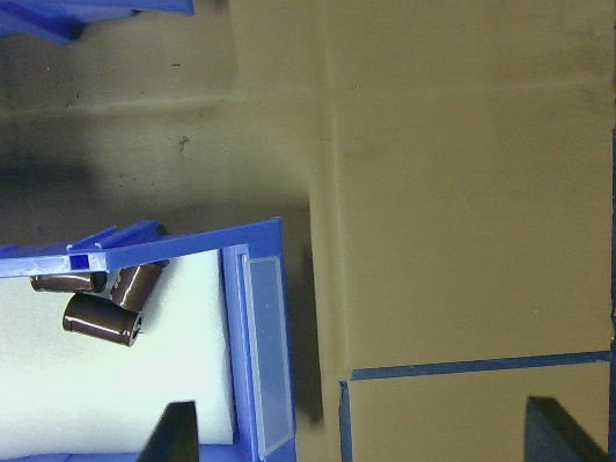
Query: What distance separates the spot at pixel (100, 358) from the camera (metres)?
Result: It's about 0.437 metres away.
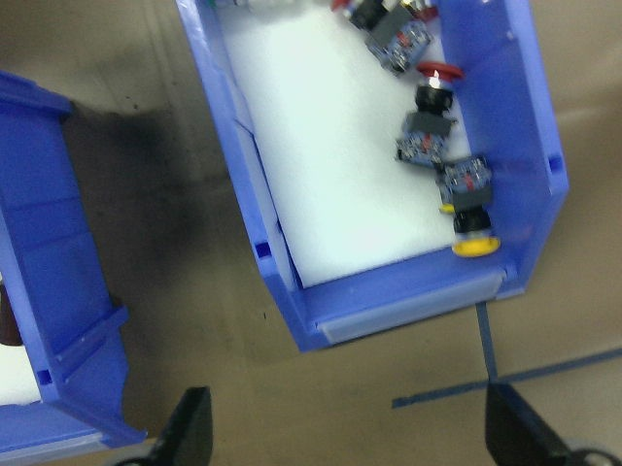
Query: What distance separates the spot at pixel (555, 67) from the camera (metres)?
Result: It's about 0.399 metres away.
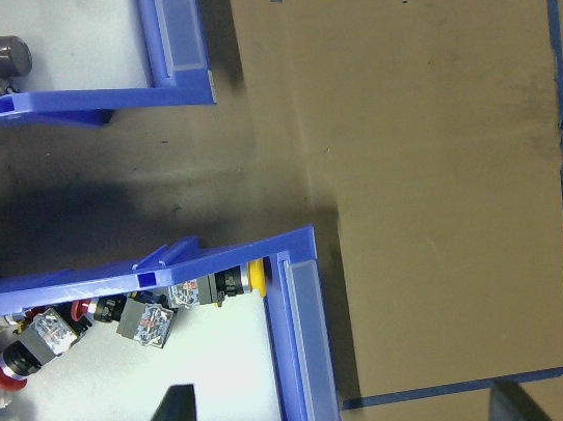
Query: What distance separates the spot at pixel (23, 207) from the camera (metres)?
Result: It's about 0.435 metres away.
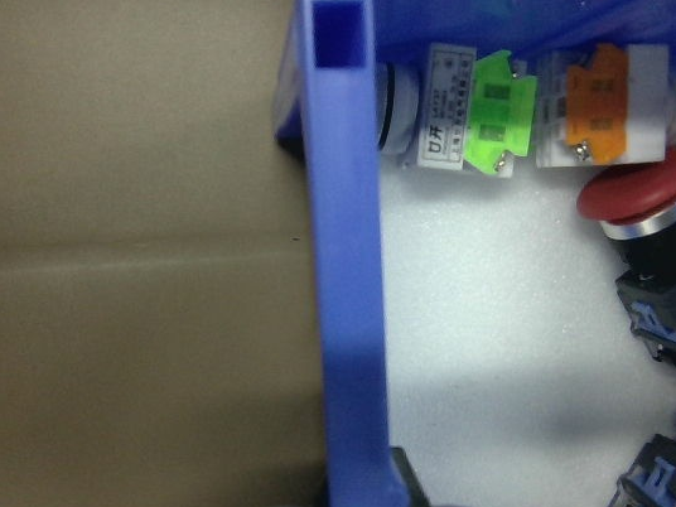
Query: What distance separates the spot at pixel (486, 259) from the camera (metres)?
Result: It's about 0.224 metres away.
